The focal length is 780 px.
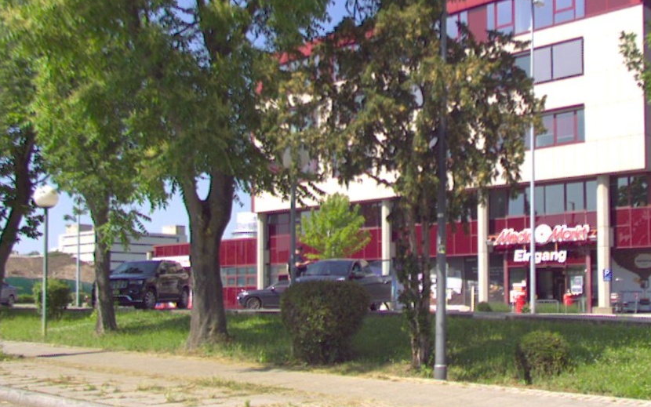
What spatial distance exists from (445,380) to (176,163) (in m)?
5.37

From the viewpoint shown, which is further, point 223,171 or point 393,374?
point 223,171

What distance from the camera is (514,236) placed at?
44.2 meters

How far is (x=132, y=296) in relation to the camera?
25.1 m

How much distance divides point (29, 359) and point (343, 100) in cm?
783

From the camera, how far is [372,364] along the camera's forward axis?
11.4m

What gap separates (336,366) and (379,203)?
134ft

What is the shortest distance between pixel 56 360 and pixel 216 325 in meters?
2.87

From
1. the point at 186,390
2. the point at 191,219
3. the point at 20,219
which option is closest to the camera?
the point at 186,390

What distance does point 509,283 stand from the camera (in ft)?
148

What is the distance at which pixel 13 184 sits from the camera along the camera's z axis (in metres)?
26.1

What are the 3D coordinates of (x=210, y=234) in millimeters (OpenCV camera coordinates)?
(-2060, 543, 14312)

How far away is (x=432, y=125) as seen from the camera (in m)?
9.57

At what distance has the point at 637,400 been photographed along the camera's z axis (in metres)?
7.94

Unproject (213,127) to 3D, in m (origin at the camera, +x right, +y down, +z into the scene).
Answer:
(-1.68, -1.11, 12.10)

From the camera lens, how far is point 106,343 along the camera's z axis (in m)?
16.3

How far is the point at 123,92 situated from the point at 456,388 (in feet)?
24.7

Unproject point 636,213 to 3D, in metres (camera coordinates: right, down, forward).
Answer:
(16.18, 0.50, 39.95)

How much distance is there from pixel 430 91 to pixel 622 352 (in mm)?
4478

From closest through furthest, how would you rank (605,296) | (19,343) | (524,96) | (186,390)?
(186,390)
(524,96)
(19,343)
(605,296)

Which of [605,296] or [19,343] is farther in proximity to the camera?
[605,296]

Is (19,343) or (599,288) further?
(599,288)

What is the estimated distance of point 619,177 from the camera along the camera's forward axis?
4065cm
